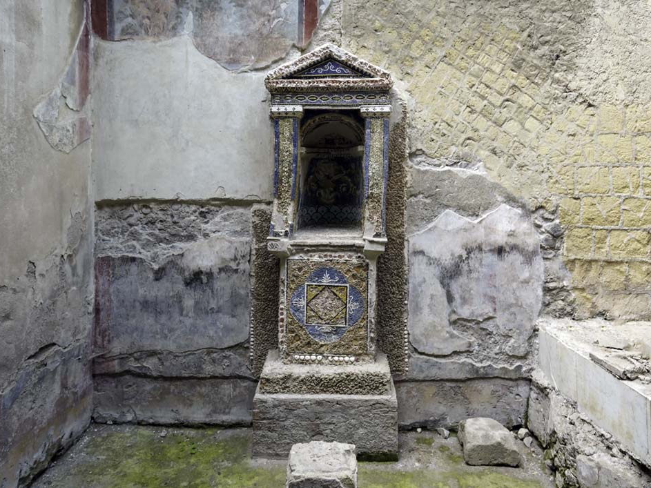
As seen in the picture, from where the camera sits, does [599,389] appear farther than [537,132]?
No

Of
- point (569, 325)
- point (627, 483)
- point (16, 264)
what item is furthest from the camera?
point (569, 325)

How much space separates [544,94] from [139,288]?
2667 millimetres

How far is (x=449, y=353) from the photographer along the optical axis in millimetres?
3145

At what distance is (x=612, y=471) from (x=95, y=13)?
11.6ft

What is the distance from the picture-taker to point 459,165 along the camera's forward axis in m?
3.10

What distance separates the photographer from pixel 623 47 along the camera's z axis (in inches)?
120

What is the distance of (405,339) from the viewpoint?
3.13 meters

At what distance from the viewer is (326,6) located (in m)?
3.11

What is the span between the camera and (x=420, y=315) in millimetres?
3138

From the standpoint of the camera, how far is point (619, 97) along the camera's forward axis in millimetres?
3054

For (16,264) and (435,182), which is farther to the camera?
(435,182)

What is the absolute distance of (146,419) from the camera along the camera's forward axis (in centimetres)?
326

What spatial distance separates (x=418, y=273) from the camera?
3.12m

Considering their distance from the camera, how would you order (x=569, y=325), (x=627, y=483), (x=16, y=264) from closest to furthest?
(x=627, y=483) → (x=16, y=264) → (x=569, y=325)

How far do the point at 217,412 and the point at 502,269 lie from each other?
1913 mm

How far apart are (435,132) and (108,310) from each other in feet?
7.31

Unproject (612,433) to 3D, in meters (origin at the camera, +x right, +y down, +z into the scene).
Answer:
(1.21, 0.79, 2.21)

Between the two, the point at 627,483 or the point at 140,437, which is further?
the point at 140,437

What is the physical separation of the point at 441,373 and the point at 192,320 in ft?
5.01

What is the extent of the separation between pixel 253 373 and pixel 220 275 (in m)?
0.63

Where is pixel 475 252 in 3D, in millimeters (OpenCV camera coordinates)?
(884, 49, 3105)

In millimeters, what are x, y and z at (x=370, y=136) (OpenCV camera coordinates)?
(239, -572, 2820)
